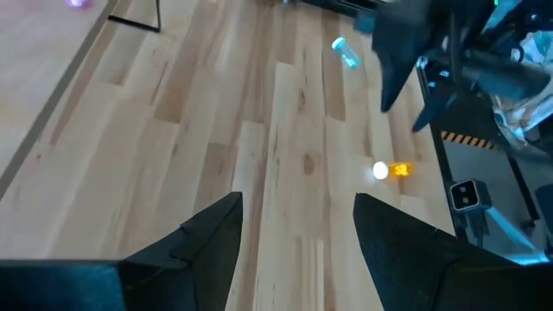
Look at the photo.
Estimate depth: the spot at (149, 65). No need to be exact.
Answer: Depth: 431 millimeters.
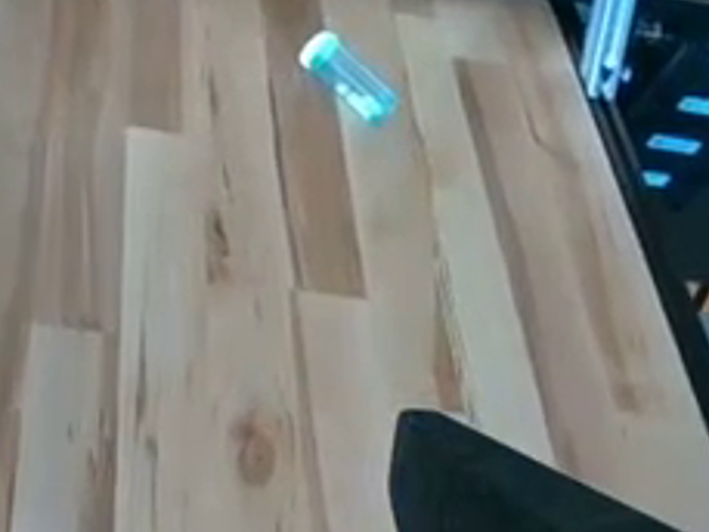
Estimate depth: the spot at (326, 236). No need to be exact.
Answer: Depth: 567 millimeters.
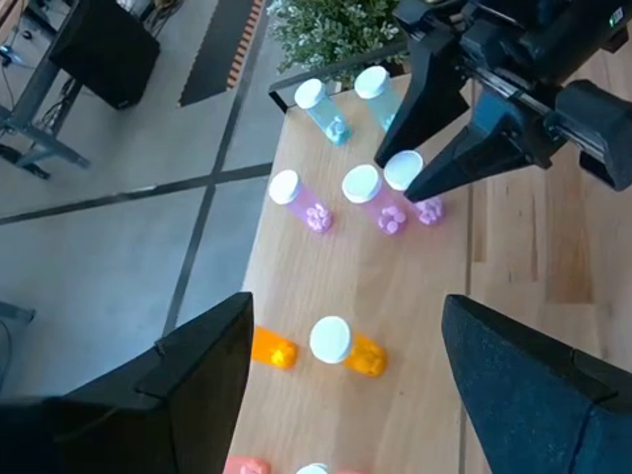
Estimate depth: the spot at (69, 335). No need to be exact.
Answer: Depth: 2279 millimeters.
